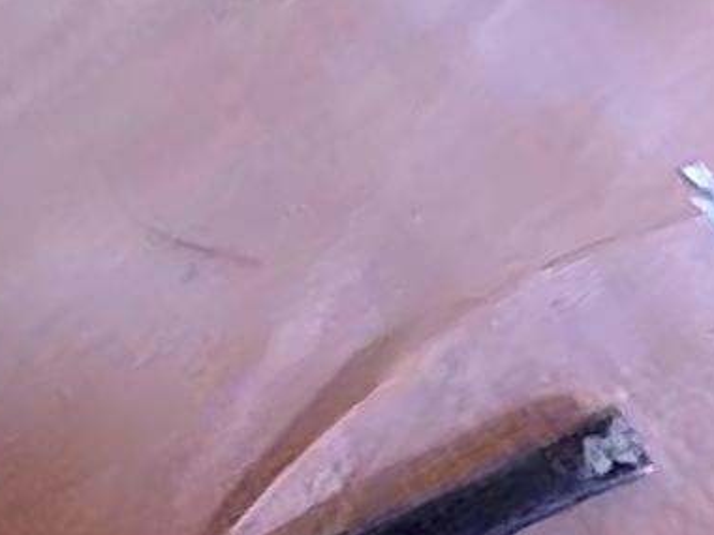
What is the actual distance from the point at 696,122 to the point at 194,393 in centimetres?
20.2

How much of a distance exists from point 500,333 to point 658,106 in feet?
0.35

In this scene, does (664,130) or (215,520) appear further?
(664,130)

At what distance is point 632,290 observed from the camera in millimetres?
452

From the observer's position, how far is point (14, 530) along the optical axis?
40.3cm

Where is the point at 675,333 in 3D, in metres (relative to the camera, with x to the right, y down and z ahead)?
(0.105, 0.022, 0.449)

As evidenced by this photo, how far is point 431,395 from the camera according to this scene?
43.0 cm

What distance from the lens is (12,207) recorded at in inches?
17.38

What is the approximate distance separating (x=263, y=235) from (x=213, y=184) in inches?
1.01

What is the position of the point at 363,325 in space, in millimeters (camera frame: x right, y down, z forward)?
(2, 19, 436)

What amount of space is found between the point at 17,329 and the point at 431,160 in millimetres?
155

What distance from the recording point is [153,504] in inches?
16.20

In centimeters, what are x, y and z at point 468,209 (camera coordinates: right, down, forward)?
(3.8, -2.0, 45.8)

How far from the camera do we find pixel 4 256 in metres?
0.44

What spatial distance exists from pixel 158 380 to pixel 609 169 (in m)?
0.17

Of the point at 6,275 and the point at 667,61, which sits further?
the point at 667,61

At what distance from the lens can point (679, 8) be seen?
19.51 inches

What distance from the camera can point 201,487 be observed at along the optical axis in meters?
0.41

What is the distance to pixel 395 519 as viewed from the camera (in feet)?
1.35

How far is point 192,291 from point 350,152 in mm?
76
